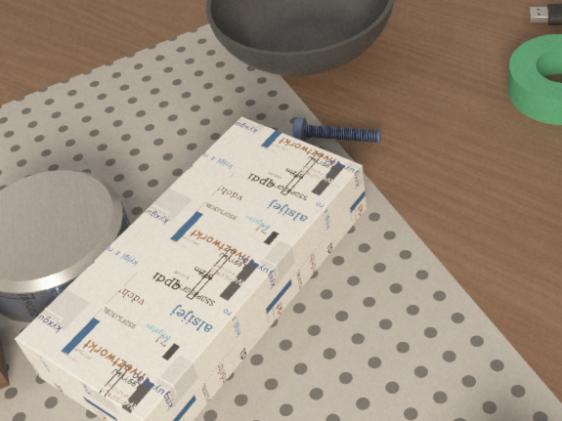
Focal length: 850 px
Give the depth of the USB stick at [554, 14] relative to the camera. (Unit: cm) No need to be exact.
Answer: 56 cm or so.
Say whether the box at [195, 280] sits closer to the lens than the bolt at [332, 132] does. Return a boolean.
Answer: true
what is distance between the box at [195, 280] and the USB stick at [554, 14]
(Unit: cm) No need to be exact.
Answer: It comes to 31 cm.
